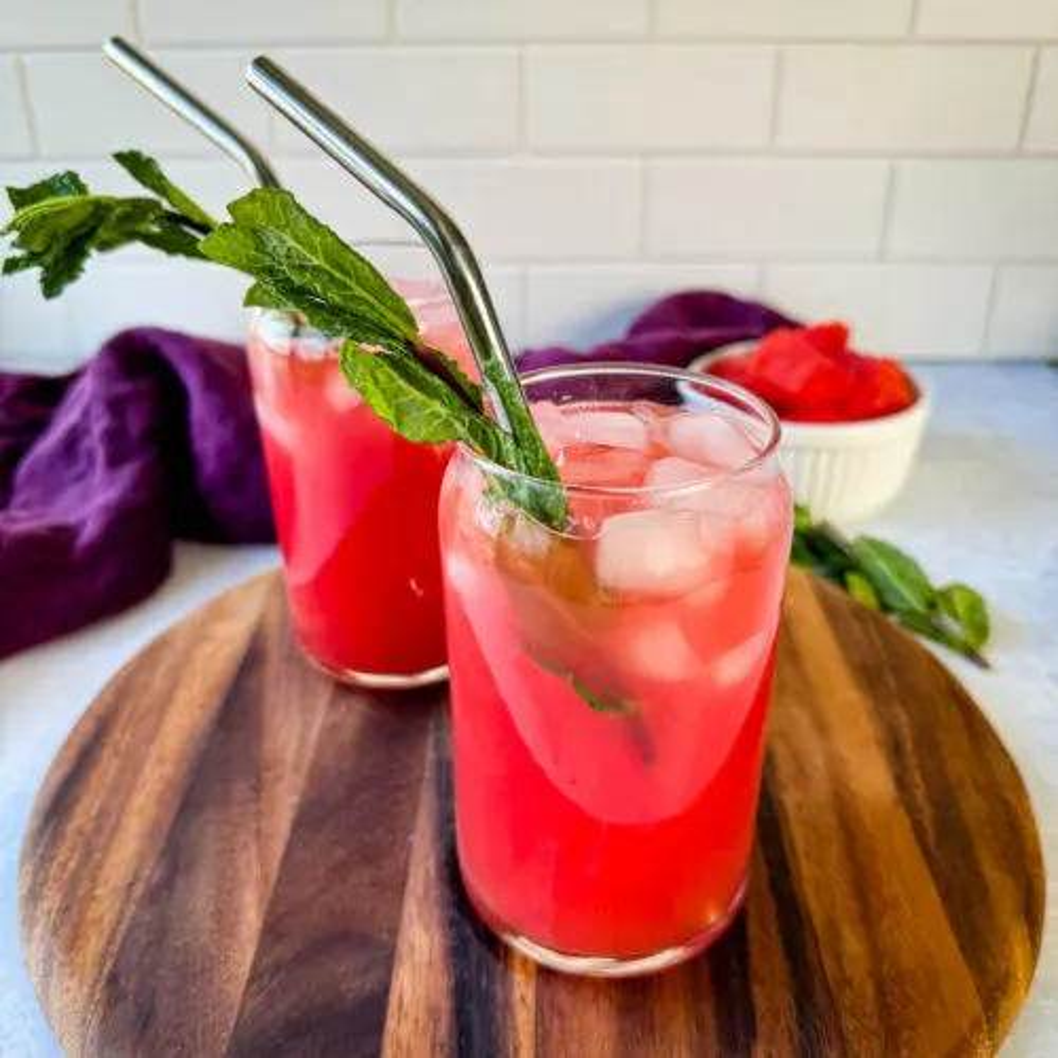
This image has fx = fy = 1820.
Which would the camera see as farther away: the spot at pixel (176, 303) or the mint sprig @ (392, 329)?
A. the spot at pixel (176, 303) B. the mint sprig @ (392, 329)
A
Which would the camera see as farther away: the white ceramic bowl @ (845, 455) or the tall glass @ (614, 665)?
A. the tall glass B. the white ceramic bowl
B
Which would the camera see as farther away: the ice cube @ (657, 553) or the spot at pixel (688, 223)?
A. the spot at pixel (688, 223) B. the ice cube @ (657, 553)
A
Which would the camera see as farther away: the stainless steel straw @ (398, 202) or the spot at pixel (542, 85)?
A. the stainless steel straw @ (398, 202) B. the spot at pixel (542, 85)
B
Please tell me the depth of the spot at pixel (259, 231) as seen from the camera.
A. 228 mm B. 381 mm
B
